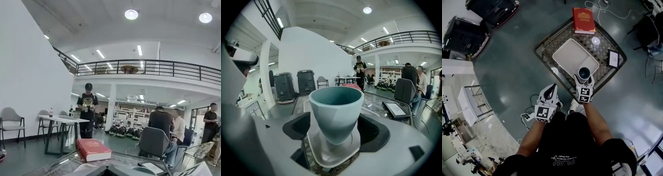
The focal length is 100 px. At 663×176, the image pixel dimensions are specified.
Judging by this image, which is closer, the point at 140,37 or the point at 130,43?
the point at 140,37

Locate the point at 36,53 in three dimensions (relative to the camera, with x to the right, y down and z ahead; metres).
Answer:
(-1.728, -0.945, 2.123)

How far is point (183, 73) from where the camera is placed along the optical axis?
432.1 cm

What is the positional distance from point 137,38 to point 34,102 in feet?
17.16

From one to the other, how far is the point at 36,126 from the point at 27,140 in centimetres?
41.3

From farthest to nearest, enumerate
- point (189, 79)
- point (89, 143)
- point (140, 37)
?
point (140, 37), point (189, 79), point (89, 143)

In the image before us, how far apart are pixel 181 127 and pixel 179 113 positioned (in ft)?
1.19

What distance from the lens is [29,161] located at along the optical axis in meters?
0.95

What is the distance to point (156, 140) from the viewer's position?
47.08 inches

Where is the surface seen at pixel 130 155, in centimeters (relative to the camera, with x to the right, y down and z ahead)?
(15.5, 48.3, 59.9)

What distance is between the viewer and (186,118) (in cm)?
651.6

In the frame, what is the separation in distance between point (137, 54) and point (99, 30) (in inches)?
117.40

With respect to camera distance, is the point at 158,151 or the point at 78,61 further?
the point at 78,61

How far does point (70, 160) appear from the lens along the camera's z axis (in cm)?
41.9

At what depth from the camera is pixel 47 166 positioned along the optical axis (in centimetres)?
30.8

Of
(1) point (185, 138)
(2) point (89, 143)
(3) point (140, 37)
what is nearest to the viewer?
(2) point (89, 143)

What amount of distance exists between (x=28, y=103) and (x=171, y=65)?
17.554 feet

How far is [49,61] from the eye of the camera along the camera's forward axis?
252.3 cm

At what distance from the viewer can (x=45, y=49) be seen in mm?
2379

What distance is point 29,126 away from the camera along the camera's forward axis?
5.805 ft

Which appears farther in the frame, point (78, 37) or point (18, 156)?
point (78, 37)

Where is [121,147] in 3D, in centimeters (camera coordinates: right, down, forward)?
(31.5, 159.5, 235.7)

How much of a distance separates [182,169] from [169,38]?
5.36 metres
